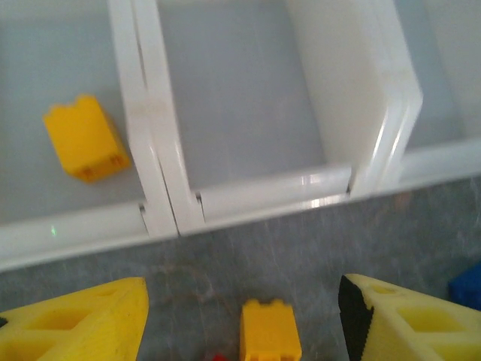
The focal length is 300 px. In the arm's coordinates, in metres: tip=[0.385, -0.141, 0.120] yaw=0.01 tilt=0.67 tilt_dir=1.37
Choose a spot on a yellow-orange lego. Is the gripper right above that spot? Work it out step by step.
Yellow-orange lego: pixel (269, 338)
Where the gripper would land: (217, 265)
Offset right in the image ≈ 0.028 m
Offset up in the image ≈ -0.039 m
Image right, in the arm's axes = (cos(yaw), sin(yaw)) = (cos(0.01), sin(0.01)) = (1.000, 0.010)
Image up, in the arm's axes = (-sin(yaw), cos(yaw)) = (-0.010, 1.000)
Move = offset right * image right + offset up * image up = 0.028 * (1.000, 0.010) + (-0.039) * (-0.010, 1.000) = (0.028, -0.039) m
Goal = tip + move = (0.385, -0.141) + (0.028, -0.039) = (0.413, -0.180) m
Distance to move = sqrt(0.028^2 + (-0.039)^2) = 0.048 m
Lined up (within 0.02 m)? 0.048 >= 0.02, so no
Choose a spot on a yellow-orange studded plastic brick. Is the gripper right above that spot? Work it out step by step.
Yellow-orange studded plastic brick: pixel (86, 141)
Where the gripper would land: (217, 265)
Offset right in the image ≈ -0.078 m
Offset up in the image ≈ 0.073 m
Image right, in the arm's axes = (cos(yaw), sin(yaw)) = (cos(0.01), sin(0.01)) = (1.000, 0.010)
Image up, in the arm's axes = (-sin(yaw), cos(yaw)) = (-0.010, 1.000)
Move = offset right * image right + offset up * image up = -0.078 * (1.000, 0.010) + 0.073 * (-0.010, 1.000) = (-0.079, 0.072) m
Goal = tip + move = (0.385, -0.141) + (-0.079, 0.072) = (0.306, -0.069) m
Distance to move = sqrt((-0.079)^2 + 0.072^2) = 0.107 m
Lined up (within 0.02 m)? 0.107 >= 0.02, so no
